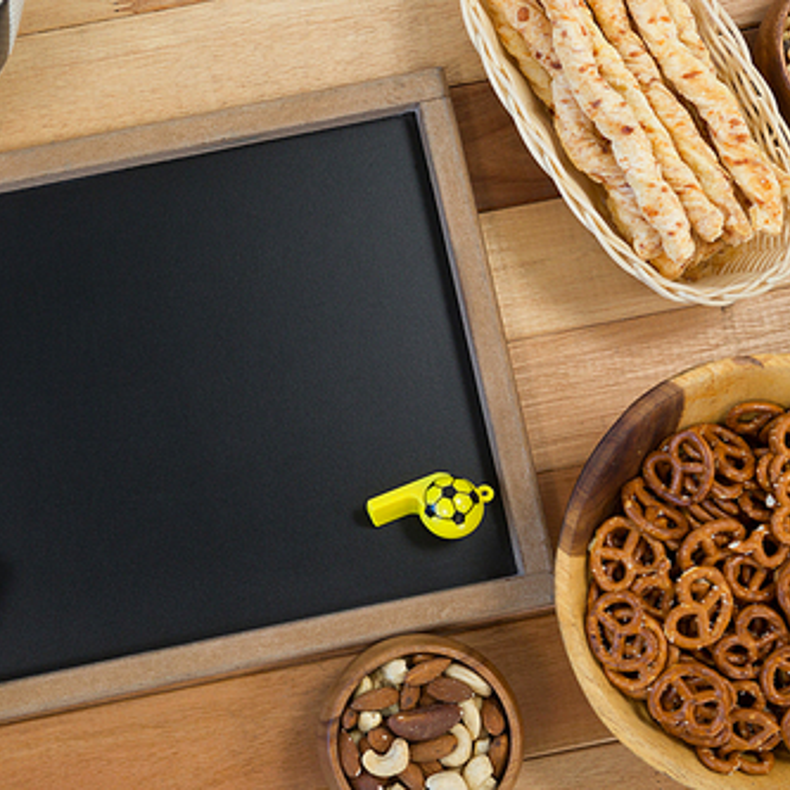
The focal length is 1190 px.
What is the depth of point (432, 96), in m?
0.479
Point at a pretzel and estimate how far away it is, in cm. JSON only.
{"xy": [644, 660], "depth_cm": 44.1}
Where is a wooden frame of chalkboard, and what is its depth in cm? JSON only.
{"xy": [93, 164], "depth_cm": 47.5}
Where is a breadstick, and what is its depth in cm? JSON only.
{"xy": [601, 169], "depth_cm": 46.2}
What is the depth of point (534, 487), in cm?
47.5
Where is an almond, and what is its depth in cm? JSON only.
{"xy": [425, 722], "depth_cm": 45.6}
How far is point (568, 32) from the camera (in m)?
0.442
